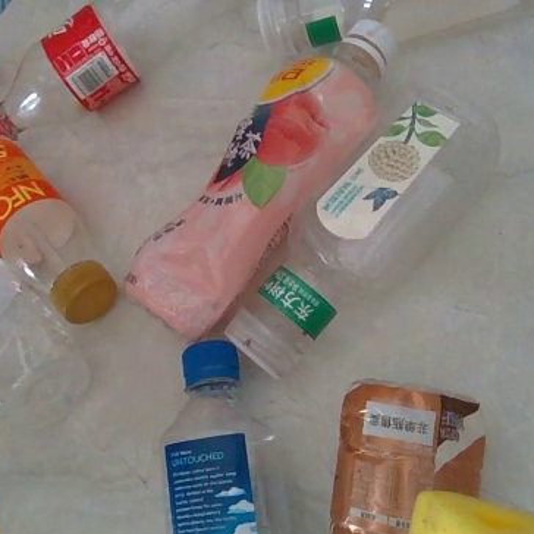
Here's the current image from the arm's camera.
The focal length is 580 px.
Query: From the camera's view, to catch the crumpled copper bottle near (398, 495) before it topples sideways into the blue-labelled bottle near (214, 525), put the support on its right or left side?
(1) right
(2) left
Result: (2)
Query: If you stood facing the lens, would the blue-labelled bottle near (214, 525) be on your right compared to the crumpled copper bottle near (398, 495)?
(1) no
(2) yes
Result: (2)
